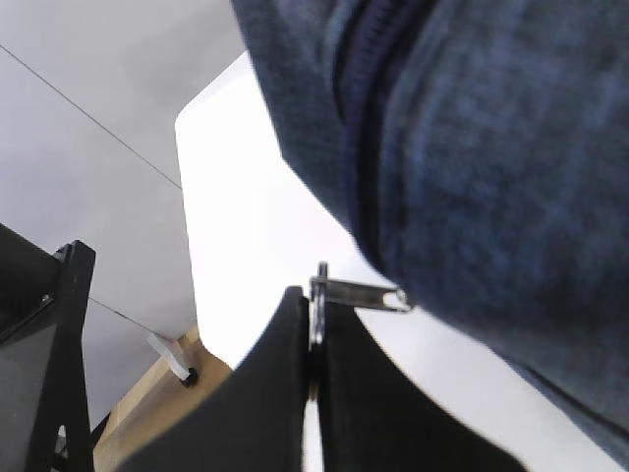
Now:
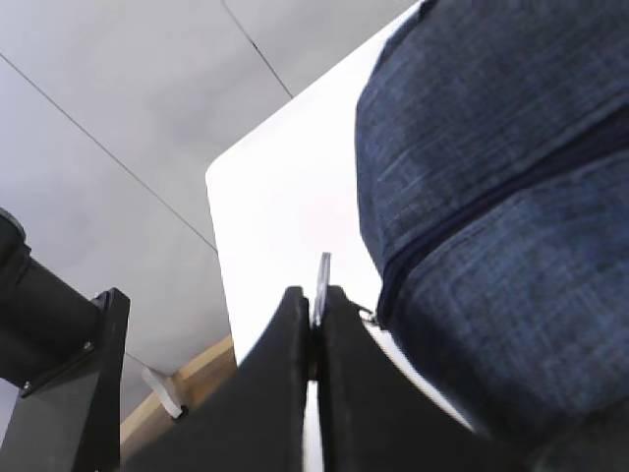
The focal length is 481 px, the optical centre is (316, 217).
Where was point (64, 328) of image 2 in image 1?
[18, 281]
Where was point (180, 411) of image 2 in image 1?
[188, 373]
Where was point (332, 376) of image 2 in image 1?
on the gripper
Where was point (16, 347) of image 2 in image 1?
out of view
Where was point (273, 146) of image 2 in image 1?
[241, 82]
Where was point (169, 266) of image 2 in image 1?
[164, 230]
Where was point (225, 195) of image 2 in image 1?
[192, 138]
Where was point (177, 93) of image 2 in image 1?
[152, 46]
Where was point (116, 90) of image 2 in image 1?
[88, 46]
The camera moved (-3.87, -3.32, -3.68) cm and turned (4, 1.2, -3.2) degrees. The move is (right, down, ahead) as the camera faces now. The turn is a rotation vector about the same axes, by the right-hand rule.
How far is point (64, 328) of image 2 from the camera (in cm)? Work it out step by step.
In image 1: (18, 281)
Lens distortion: small
With the camera's turn undone = (18, 281) rotated by (-4, -1.2, 3.2) degrees = (-4, 299)
Parallax in x = -4 - 64 = -68 px
Pixels from centre = -4 - 316 = -320 px
Depth = (focal length * move right - pixels from centre * move ahead) / parallax = (481 * (-3.87) - (-320) * (-3.68)) / (-68) = (-1861.47 - 1177.6) / (-68) = -3039.07 / (-68) = 44.7 cm
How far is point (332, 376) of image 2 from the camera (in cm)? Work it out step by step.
In image 1: it moves with the camera, so can't triangulate
Depth: about 8.1 cm
